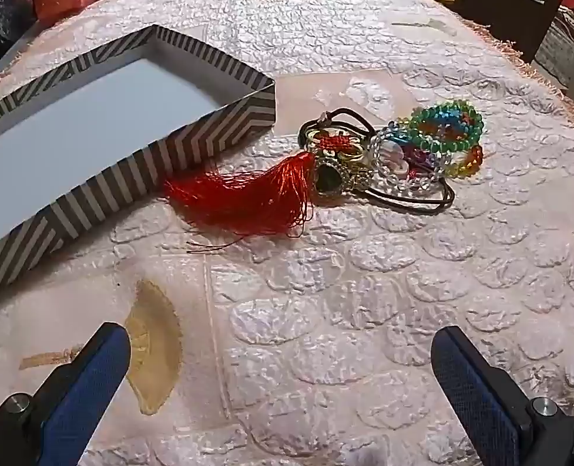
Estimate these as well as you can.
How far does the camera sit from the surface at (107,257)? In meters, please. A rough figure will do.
Approximately 0.21 m
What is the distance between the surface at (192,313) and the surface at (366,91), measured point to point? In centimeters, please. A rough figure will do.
Approximately 25 cm
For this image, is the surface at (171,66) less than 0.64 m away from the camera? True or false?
True
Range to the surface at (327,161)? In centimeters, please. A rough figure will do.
Approximately 23 cm
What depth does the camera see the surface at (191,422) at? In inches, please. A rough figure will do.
Approximately 6 in
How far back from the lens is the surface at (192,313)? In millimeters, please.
Approximately 185 mm
